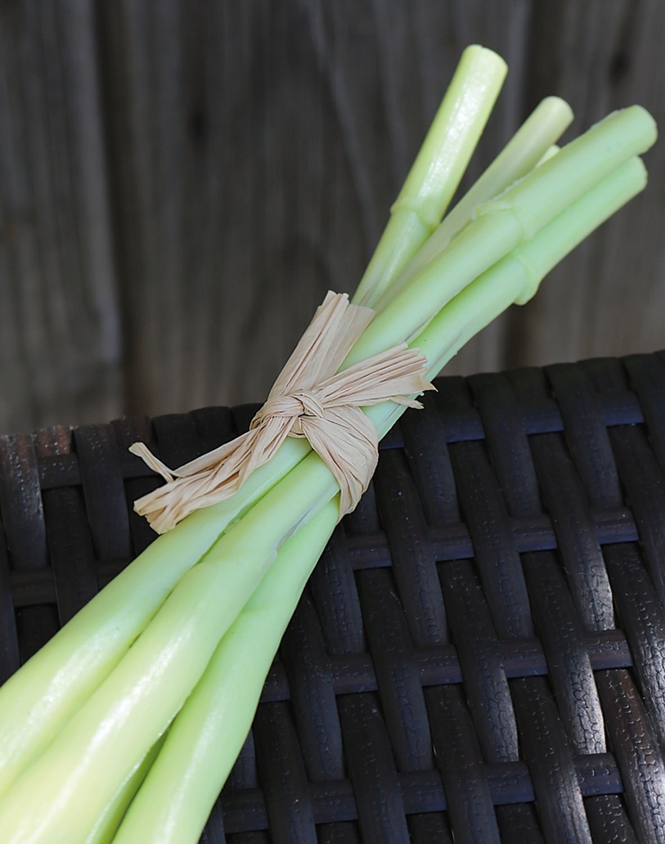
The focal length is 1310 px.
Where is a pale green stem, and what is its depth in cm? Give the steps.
Location: (508, 224)
Edges: (346, 361), (645, 111)
Apparent span = √((645 − 346)² + (361 − 111)²) = 390 px
True span ≈ 10.6 cm
Distance = focal length × true span ÷ apparent span = 1310 × 10.6 ÷ 390 = 35.6 cm
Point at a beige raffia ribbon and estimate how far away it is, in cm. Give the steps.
Location: (301, 416)
Edges: (149, 520), (405, 348)
Apparent span = √((405 − 149)² + (520 − 348)²) = 308 px
True span ≈ 7.7 cm
Distance = focal length × true span ÷ apparent span = 1310 × 7.7 ÷ 308 = 32.8 cm
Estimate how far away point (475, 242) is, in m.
0.35
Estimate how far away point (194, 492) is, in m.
0.31
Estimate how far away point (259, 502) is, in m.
0.32
